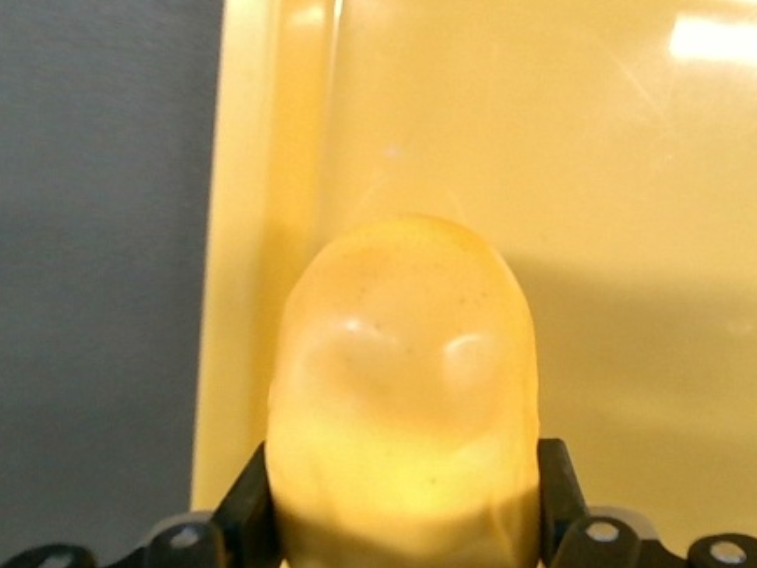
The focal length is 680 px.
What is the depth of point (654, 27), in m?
0.210
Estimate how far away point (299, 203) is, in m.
0.197
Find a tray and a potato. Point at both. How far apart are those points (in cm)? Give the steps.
Tray: at (701, 74), depth ~ 21.3 cm
Potato: at (402, 395), depth ~ 13.0 cm
Offset across the image ~ 12.1 cm
Depth offset = 21.3 - 13.0 = 8.3 cm
Total distance = sqrt(offset across the image**2 + depth offset**2) = sqrt(12.1**2 + 8.3**2) = 14.7 cm
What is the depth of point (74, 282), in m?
0.210
